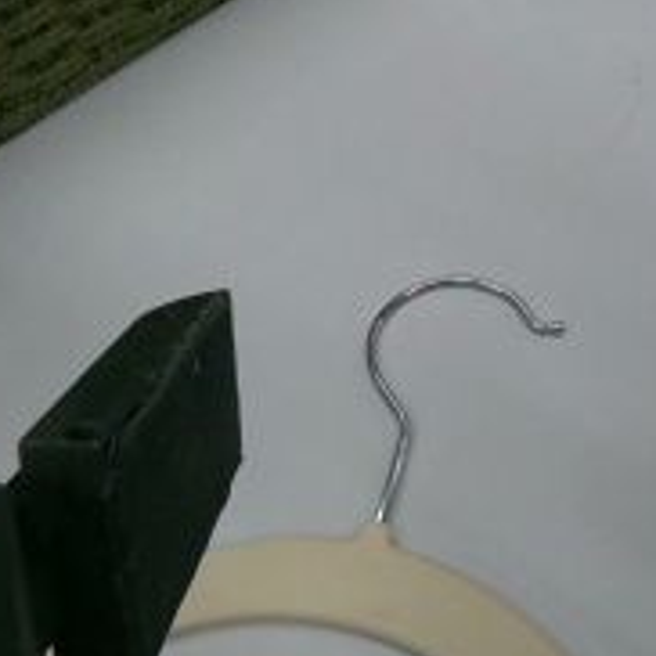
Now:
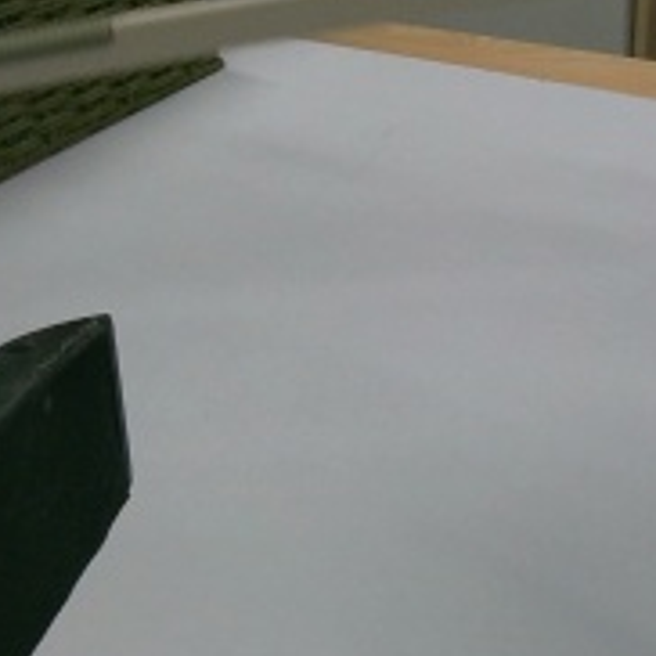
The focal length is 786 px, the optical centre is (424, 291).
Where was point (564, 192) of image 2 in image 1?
out of view
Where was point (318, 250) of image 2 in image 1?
[579, 328]
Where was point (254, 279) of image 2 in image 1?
[476, 384]
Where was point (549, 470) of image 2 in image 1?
out of view
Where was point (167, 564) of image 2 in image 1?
out of view
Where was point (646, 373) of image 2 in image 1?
out of view
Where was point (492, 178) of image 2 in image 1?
out of view
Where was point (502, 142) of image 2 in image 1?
out of view
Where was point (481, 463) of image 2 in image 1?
out of view
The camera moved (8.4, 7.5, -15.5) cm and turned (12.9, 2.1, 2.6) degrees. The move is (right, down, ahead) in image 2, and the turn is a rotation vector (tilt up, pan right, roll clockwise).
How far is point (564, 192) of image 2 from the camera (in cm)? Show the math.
Same point in image 1: out of view, so can't triangulate
Depth by eye: about 37.7 cm
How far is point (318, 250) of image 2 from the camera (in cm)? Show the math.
Same point in image 1: (579, 328)
Lens distortion: small
With the camera's turn undone = (579, 328) rotated by (-12.9, -2.1, -2.6) degrees = (560, 503)
Disparity in y = 503 - 250 = 253 px
Pixels from centre = 503 - 291 = 212 px
Depth = (focal length * move down - pixels from centre * move ahead) / disparity = (786 * 7.5 - 212 * (-15.5)) / 253 = (5895 - (-3286)) / 253 = 9181 / 253 = 36.3 cm
